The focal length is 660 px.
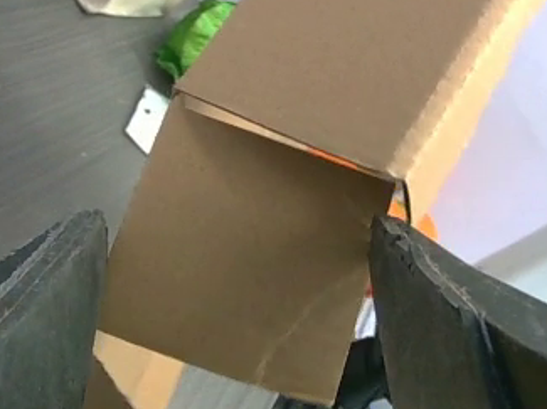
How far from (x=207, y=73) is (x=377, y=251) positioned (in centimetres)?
6.1

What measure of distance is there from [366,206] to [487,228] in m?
0.808

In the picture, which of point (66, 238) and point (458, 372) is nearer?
point (458, 372)

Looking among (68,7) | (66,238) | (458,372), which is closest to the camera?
(458,372)

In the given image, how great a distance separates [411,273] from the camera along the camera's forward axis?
113 millimetres

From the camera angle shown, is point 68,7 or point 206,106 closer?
point 206,106

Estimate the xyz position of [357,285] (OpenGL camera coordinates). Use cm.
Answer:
(2.0, -1.9, -15.8)

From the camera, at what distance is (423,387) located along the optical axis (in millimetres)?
109

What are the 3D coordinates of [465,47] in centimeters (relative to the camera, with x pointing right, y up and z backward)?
(4.2, 3.5, -14.4)

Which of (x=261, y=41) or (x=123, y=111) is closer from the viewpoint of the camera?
(x=261, y=41)

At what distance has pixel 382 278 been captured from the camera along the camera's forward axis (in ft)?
0.447

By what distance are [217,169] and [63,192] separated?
0.409 metres

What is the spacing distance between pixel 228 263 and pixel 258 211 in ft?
0.047

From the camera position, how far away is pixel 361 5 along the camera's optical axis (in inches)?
6.25

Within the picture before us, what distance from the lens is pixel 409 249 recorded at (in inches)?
4.57

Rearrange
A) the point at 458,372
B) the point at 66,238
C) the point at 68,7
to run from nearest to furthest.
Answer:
the point at 458,372 → the point at 66,238 → the point at 68,7

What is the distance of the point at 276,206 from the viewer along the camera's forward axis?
0.510 ft

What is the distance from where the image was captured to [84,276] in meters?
0.128

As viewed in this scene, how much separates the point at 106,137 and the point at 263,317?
1.581 feet

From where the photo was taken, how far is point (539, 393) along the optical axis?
67mm

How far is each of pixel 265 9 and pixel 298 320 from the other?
0.259 feet

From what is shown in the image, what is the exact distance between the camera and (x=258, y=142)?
0.158 meters

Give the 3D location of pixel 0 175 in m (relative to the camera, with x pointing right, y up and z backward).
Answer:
(-0.206, 0.022, -0.490)
